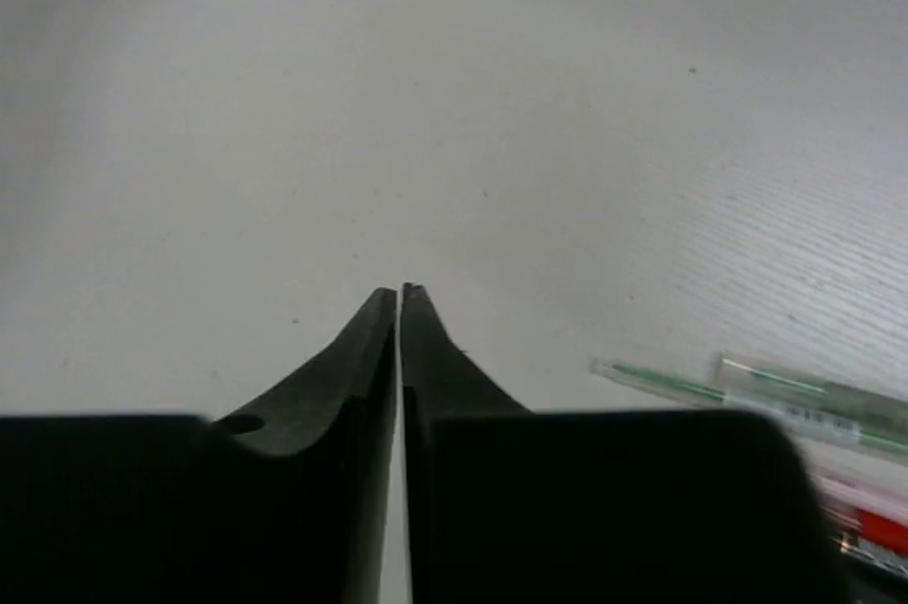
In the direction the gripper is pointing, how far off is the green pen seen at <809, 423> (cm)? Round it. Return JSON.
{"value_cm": 2}
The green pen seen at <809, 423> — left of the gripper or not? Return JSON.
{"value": false}
